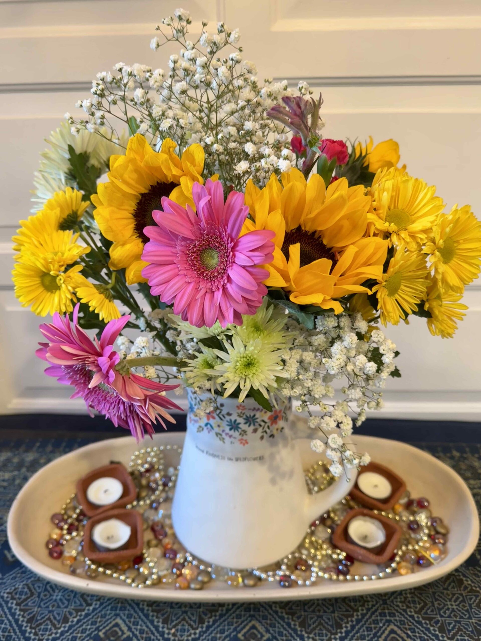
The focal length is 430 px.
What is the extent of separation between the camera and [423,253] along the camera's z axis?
1.25 feet

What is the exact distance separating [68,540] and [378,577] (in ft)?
1.43

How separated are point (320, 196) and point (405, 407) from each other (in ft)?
2.71

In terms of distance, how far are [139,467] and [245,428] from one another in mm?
355

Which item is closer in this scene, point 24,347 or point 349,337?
point 349,337

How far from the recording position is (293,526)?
57 centimetres

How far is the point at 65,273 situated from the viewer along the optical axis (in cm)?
42

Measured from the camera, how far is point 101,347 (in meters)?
0.37

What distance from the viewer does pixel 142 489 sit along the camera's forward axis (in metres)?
0.72

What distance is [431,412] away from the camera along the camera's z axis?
3.42 ft

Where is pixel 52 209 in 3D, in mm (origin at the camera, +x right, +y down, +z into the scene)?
(-194, -115, 448)

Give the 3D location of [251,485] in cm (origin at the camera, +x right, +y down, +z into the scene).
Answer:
(1, 20, 52)

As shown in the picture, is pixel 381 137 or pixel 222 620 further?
pixel 381 137

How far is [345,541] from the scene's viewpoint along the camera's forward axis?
0.61 m

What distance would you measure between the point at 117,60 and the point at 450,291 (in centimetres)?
72

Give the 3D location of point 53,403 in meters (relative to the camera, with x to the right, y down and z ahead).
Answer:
(-0.47, 0.21, 1.08)

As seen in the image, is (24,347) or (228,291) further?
(24,347)

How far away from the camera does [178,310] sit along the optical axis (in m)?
0.34

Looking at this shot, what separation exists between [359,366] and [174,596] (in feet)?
1.23

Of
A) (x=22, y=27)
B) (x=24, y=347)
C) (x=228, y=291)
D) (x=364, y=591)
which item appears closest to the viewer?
(x=228, y=291)

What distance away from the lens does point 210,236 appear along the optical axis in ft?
1.10

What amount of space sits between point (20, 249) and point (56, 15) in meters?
0.58

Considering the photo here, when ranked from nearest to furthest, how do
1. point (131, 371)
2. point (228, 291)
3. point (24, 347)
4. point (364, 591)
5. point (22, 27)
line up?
point (228, 291) → point (131, 371) → point (364, 591) → point (22, 27) → point (24, 347)
